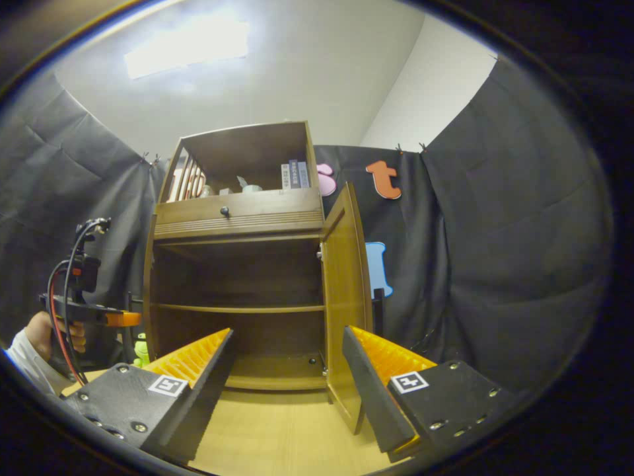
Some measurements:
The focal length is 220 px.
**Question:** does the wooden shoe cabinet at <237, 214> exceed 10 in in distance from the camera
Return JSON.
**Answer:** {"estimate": true}

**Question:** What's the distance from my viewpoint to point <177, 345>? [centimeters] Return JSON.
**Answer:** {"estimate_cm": 47.4}

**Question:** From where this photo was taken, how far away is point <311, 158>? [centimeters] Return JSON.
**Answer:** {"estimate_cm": 70.1}

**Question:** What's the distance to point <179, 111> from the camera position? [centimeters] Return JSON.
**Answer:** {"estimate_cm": 136.6}

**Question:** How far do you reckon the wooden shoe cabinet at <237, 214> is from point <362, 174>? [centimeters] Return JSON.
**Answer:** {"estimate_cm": 82.6}

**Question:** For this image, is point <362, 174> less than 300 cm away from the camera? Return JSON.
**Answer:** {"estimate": true}

